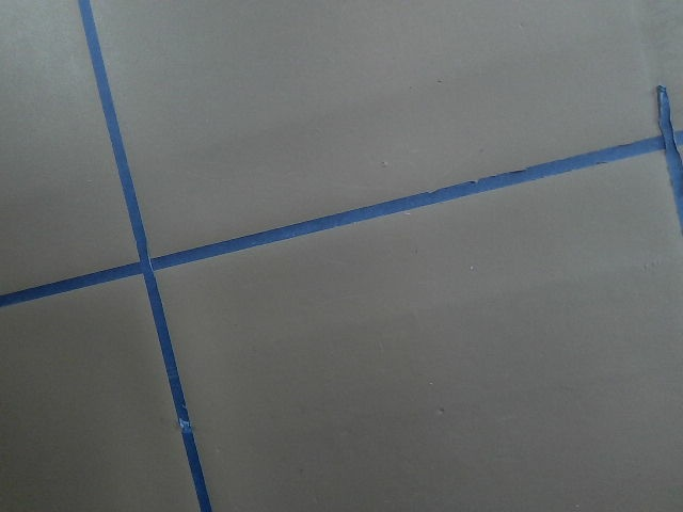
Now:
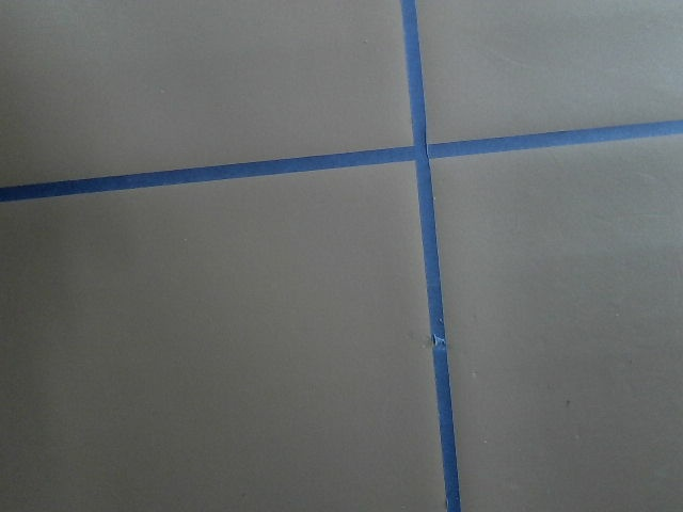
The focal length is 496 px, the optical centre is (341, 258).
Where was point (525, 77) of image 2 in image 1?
[220, 191]
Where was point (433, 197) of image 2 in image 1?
[162, 303]
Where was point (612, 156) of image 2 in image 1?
[304, 249]
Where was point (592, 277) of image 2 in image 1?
[304, 357]
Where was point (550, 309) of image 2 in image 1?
[272, 389]
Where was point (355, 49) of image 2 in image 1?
[84, 189]
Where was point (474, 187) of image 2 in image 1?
[193, 290]
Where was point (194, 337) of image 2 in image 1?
[1, 435]
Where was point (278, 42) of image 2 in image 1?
[26, 192]
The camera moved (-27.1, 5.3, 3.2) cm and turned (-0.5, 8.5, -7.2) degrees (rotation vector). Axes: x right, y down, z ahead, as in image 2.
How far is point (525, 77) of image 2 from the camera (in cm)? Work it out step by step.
In image 1: (220, 191)
Lens distortion: small
Without the rotation = (220, 191) rotated by (0.5, -8.5, 7.2) degrees = (149, 163)
Shift in x = 149 - 525 = -376 px
Pixels from centre = 149 - 341 = -192 px
Depth = (focal length * move right - pixels from centre * move ahead) / shift = (496 * (-27.1) - (-192) * 3.2) / (-376) = (-13441.6 - (-614.4)) / (-376) = -12827.2 / (-376) = 34.1 cm
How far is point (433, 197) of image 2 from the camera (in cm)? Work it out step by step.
In image 1: (162, 303)
Lens distortion: small
Without the rotation = (162, 303) rotated by (0.5, -8.5, 7.2) degrees = (69, 272)
Shift in x = 69 - 433 = -364 px
Pixels from centre = 69 - 341 = -272 px
Depth = (focal length * move right - pixels from centre * move ahead) / shift = (496 * (-27.1) - (-272) * 3.2) / (-364) = (-13441.6 - (-870.4)) / (-364) = -12571.2 / (-364) = 34.5 cm
